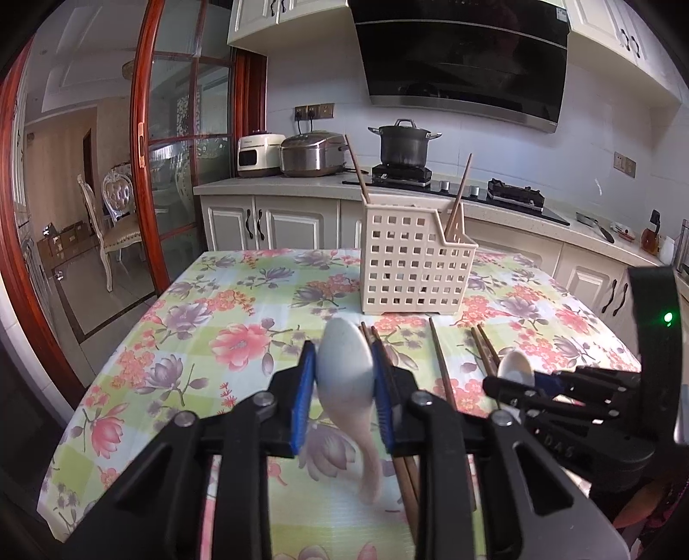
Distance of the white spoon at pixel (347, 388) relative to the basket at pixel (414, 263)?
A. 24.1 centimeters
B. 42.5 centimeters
A
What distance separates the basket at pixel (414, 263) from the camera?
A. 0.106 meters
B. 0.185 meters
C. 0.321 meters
C
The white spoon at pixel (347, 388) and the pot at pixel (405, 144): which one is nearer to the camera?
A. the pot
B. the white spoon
B
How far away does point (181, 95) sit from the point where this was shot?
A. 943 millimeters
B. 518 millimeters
A
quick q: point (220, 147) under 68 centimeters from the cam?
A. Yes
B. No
B
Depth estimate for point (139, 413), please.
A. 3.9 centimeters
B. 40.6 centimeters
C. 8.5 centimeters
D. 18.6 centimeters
D
